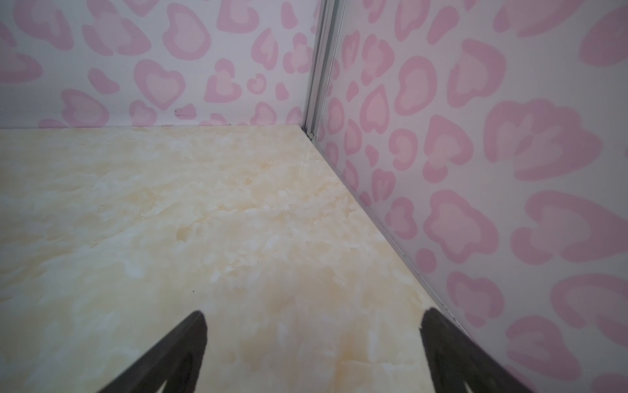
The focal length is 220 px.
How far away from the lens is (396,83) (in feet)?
1.085

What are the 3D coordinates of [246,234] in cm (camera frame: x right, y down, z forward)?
(-7.7, 4.1, 26.3)

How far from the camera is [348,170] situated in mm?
463

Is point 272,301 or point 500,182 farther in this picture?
point 500,182

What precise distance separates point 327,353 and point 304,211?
0.163 m

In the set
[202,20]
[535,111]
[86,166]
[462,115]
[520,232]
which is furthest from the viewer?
[202,20]

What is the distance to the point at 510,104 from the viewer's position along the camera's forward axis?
0.219 metres

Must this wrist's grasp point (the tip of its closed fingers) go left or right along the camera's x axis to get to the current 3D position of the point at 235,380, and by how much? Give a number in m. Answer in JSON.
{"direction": "left", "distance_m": 0.059}

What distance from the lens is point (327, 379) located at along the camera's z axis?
179mm

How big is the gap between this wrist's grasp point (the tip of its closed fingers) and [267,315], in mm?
128

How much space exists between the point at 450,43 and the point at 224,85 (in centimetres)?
37.3

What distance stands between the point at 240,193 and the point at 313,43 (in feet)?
1.090

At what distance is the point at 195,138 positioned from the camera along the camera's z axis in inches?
15.19

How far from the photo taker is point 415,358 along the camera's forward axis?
0.203 meters

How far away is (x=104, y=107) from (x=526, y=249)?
0.619 meters

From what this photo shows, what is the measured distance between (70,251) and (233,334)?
0.574 feet

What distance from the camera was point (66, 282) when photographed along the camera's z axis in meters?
0.190

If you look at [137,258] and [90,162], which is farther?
[90,162]

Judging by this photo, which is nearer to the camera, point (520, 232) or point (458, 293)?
point (520, 232)

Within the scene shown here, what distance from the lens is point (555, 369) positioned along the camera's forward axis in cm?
21.5

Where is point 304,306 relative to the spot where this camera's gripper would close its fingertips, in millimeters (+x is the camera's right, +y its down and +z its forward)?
(-8, 49, 121)

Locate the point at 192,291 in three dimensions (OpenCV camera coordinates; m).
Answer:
(-0.111, 0.082, 0.205)

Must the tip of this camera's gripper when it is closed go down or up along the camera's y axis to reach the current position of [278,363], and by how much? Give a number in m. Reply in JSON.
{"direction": "down", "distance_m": 0.076}

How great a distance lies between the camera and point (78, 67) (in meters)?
0.329

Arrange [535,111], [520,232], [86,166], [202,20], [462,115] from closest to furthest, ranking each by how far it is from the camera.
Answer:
1. [535,111]
2. [520,232]
3. [462,115]
4. [86,166]
5. [202,20]

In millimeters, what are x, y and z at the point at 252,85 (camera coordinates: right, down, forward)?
(-119, -211, 447)

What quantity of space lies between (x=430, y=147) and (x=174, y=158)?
374 millimetres
